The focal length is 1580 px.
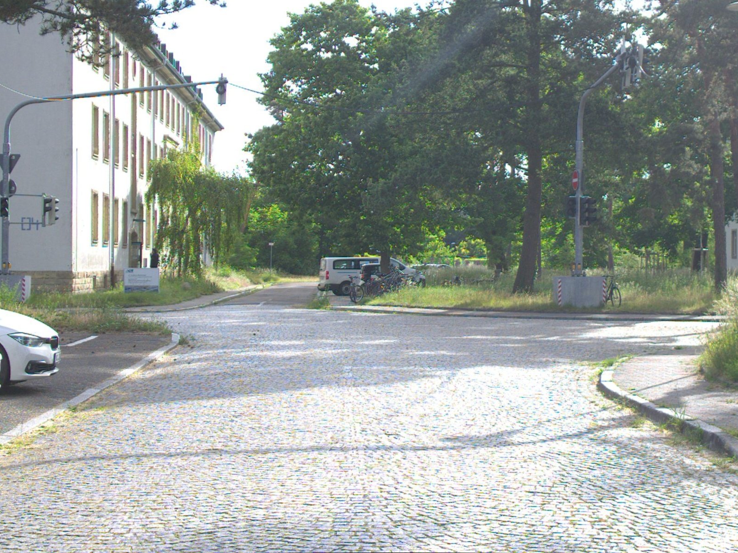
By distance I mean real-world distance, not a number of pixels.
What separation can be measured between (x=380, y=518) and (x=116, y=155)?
2256 inches

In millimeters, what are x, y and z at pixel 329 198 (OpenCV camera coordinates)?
(-1674, -3263, 66598)

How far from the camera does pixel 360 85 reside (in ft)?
226

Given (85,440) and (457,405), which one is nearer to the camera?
(85,440)

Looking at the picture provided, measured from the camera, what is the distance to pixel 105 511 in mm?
9844

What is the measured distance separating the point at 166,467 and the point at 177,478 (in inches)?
27.1

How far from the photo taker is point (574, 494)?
10.7 meters

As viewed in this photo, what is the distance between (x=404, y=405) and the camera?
1716 cm

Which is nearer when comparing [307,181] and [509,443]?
[509,443]

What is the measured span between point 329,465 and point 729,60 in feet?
115

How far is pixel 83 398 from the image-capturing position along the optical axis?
1859 centimetres

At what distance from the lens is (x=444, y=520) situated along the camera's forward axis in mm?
9436

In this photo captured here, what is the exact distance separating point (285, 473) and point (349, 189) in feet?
180

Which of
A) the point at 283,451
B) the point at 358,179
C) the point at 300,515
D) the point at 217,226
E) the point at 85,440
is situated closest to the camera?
the point at 300,515

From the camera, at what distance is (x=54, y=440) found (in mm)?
14488

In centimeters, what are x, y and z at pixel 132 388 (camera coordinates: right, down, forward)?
(-308, 146, 2062)

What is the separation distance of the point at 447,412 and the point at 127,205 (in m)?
53.2

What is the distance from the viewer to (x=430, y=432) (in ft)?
47.3

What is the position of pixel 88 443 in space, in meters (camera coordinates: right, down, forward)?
(-2.47, 1.46, 13.98)

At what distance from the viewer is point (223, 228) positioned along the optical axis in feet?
254

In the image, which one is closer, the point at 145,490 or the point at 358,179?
the point at 145,490

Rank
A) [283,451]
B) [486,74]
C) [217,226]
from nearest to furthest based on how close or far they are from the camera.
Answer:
1. [283,451]
2. [486,74]
3. [217,226]

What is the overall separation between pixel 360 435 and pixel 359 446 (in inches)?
29.5
